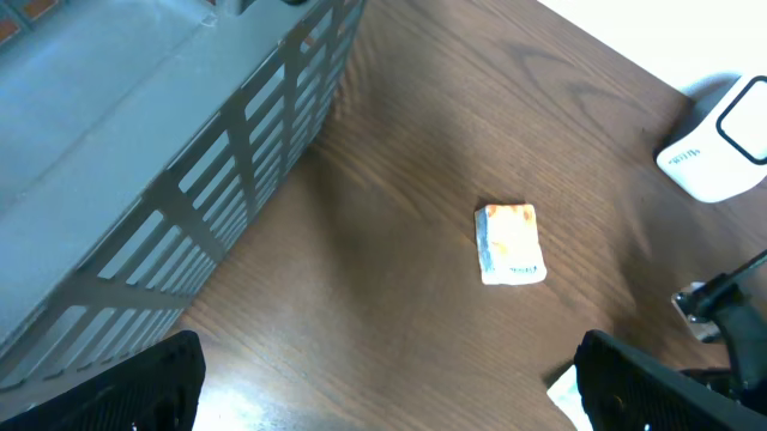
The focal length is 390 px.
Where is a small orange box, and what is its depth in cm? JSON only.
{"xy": [511, 243], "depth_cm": 36.7}
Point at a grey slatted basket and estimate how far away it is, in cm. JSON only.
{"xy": [180, 180], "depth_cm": 13.3}
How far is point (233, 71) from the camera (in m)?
0.129
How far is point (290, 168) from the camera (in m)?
0.349
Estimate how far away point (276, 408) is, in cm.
31.0
